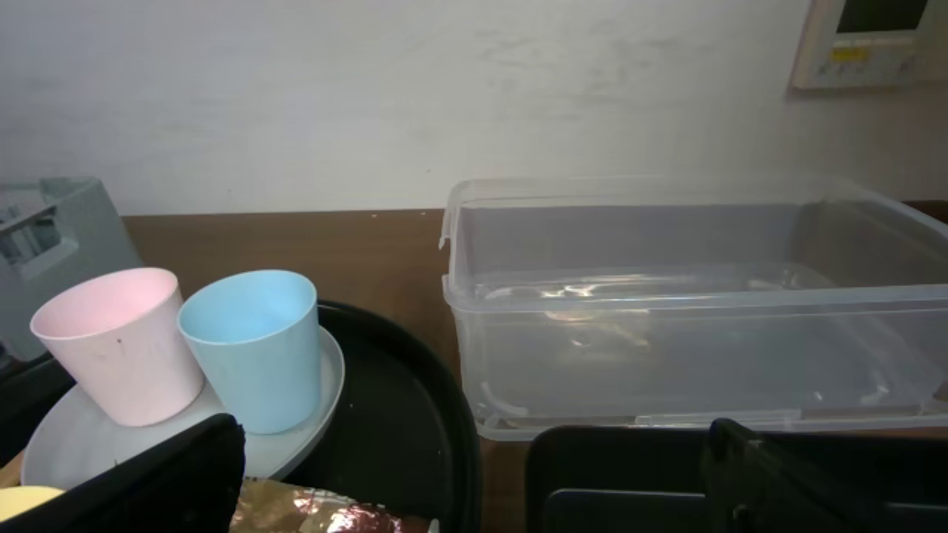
Input: Pushing the pink cup away from the gold foil wrapper: left or right, camera view?
(1) left (2) right
Output: 1
Input: If this photo were printed on thin paper and held up to a light, would the pink cup look to the left or right of the gold foil wrapper when seen from the back?
(1) right (2) left
Output: 1
